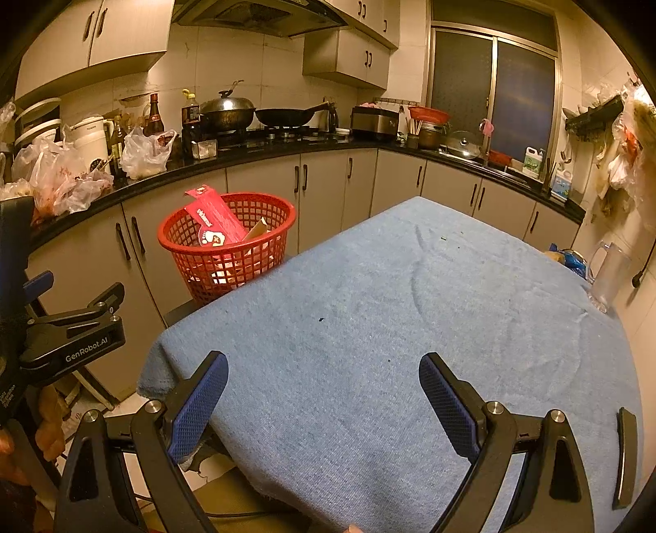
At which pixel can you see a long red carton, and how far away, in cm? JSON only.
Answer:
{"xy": [215, 223], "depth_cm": 34.3}

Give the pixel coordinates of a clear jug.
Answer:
(606, 274)

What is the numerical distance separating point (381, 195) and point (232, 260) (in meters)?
1.595

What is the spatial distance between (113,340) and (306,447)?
15.3cm

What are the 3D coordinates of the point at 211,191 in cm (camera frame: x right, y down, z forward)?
(-18.5, -15.3, 36.7)

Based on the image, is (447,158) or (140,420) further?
(447,158)

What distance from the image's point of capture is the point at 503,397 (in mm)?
187

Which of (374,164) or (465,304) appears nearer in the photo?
(465,304)

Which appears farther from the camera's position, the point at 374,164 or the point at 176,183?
the point at 374,164

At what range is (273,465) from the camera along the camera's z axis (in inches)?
5.54

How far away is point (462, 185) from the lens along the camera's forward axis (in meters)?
1.275

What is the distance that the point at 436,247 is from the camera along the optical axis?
1.379 ft

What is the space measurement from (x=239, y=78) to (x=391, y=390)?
1599mm

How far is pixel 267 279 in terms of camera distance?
0.307m

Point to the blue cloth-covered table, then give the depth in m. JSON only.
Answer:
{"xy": [410, 308], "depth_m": 0.289}

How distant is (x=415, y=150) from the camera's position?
4.479 feet

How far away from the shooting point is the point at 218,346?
8.69 inches

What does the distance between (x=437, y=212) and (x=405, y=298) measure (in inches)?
15.13

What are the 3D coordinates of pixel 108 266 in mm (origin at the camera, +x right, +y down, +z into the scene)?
(-668, -54, 567)

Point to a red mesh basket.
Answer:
[228,250]

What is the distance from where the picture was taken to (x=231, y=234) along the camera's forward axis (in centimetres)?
37.0
